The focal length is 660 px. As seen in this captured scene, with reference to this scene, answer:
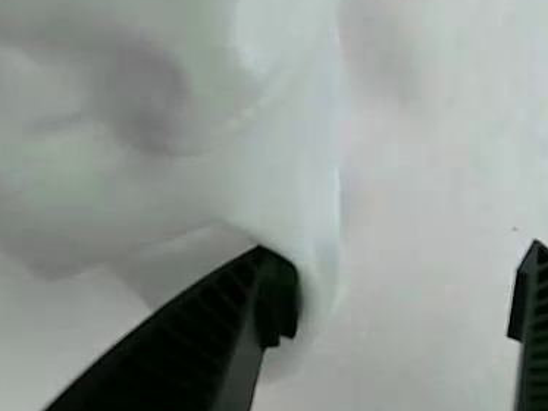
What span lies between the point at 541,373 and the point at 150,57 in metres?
0.099

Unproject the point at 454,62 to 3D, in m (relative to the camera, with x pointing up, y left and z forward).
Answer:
(0.031, -0.040, 0.142)

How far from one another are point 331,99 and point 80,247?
76 mm

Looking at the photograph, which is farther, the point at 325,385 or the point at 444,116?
the point at 325,385

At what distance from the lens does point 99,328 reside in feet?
0.584

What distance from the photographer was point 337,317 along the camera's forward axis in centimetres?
17.0

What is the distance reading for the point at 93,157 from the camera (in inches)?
6.28

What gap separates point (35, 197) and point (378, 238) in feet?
0.268

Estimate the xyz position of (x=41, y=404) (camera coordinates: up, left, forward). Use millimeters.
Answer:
(-53, 62, 189)

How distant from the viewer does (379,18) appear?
14.0 cm

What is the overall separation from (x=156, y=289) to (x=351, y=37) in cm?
10.5

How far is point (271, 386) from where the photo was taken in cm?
18.0

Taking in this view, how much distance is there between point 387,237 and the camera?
0.160 metres

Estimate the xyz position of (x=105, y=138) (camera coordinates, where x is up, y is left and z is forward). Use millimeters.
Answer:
(16, 39, 158)

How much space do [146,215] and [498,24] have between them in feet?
0.307

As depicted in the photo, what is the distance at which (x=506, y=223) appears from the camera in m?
0.155

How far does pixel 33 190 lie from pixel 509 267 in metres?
0.115

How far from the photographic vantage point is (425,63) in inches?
5.61

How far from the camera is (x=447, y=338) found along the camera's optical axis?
16.9 centimetres

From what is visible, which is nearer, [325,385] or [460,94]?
[460,94]
